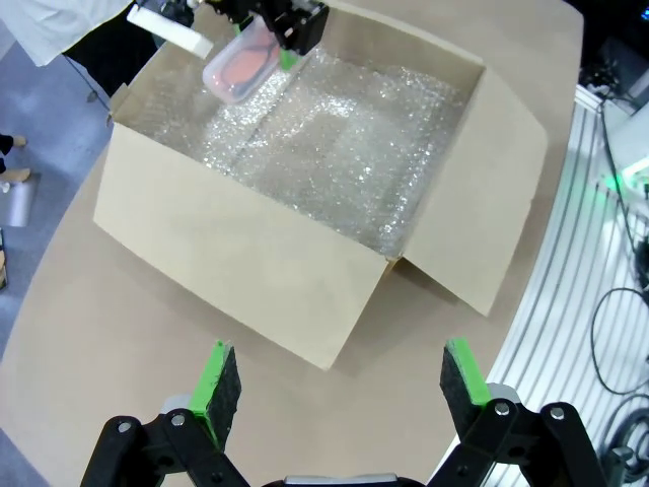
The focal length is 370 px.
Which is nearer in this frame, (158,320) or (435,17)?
(158,320)

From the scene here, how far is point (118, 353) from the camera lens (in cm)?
39.9

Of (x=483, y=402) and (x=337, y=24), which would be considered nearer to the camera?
(x=483, y=402)

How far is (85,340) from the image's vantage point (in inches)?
15.92

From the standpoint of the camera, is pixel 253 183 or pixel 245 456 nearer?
pixel 245 456

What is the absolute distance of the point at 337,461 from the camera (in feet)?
1.19

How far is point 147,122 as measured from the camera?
41.2 centimetres

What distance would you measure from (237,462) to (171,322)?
182mm

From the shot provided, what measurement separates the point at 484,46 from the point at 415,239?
1.308 feet

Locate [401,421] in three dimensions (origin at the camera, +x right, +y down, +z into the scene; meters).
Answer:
(0.085, 0.189, 0.369)

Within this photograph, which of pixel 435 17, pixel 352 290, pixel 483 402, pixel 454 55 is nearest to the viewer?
pixel 483 402

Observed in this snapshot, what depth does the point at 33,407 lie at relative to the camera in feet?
1.26

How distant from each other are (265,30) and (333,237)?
0.806ft

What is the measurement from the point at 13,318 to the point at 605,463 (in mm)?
2270

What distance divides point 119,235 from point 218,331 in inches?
6.41

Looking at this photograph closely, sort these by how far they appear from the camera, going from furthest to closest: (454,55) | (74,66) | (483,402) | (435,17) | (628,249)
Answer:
(74,66) > (628,249) > (435,17) > (454,55) > (483,402)

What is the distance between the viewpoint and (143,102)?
0.39 meters

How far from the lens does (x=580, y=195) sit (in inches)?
22.21

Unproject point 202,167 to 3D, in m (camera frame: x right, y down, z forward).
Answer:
(-0.117, -0.078, 0.336)

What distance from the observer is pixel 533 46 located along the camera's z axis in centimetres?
48.1

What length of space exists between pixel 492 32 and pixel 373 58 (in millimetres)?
242

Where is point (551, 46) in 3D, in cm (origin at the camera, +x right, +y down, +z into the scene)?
(39.2, -35.0, 48.1)

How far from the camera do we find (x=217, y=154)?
44.0cm
